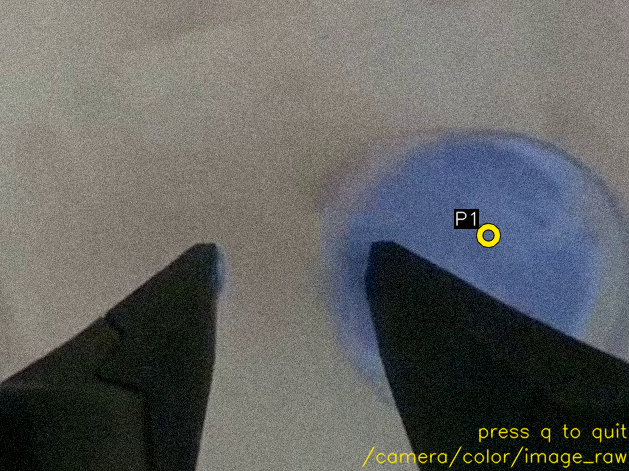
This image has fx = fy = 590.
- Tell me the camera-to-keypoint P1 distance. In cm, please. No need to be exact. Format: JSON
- {"estimate_cm": 14}
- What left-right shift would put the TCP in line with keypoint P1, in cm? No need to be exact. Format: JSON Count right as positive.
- {"right_cm": 5}
